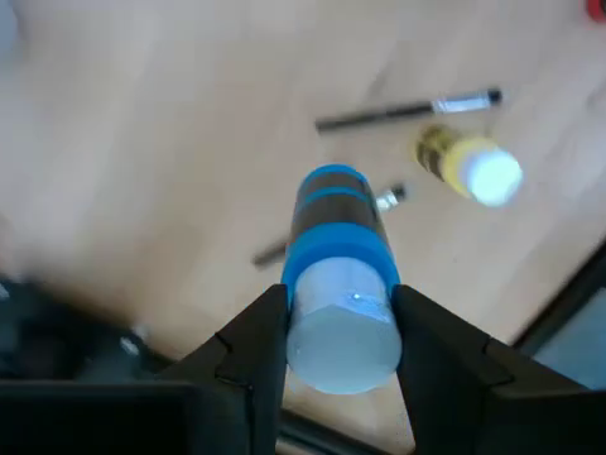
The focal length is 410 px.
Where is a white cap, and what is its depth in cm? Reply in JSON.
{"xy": [493, 172], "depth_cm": 20.8}
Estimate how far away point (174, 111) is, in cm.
28.8
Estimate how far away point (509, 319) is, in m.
0.362
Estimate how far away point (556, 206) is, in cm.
32.4
